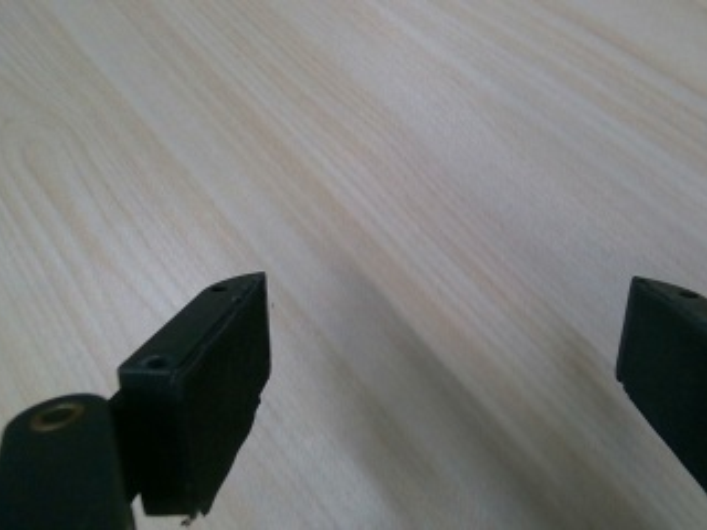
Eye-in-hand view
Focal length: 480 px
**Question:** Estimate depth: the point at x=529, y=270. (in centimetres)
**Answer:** About 12.4 centimeters.

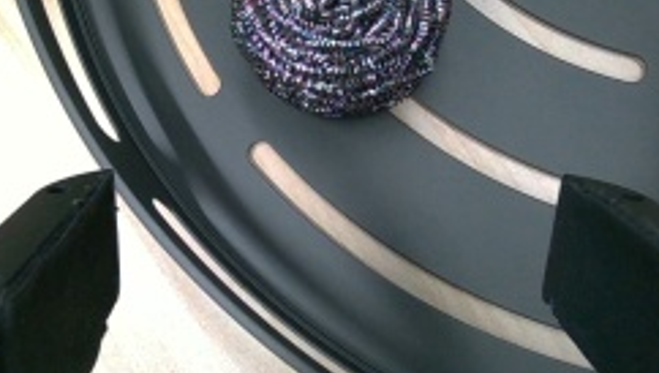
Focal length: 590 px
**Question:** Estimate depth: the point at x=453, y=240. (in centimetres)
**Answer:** About 17.5 centimeters.

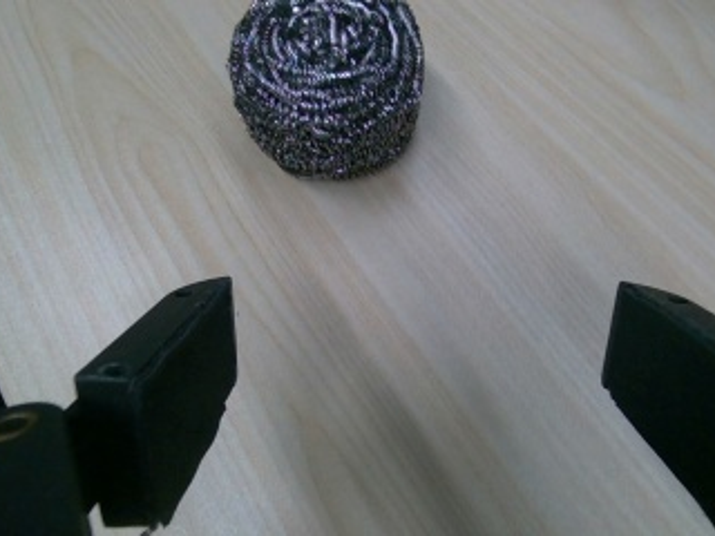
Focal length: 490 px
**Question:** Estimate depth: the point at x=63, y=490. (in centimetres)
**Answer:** About 5.0 centimeters.

